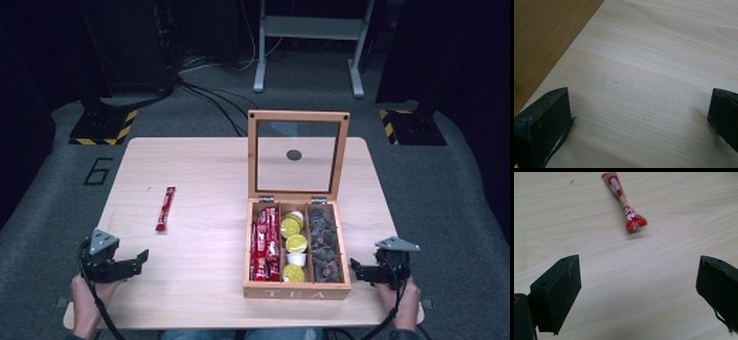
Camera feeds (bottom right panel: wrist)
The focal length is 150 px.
The sachet near 624,201 is at a depth of 20.9 cm.
The camera is separated from pixel 620,252 by 18.4 cm.
Pixel 624,261 sits 17.7 cm from the camera.
From the viewpoint of this photo, pixel 652,257 is 18.1 cm away.
Checking pixel 696,256 against pixel 689,296, the farther from the camera turns out to be pixel 696,256.
Measured from the camera, pixel 729,320 is 7.3 cm away.
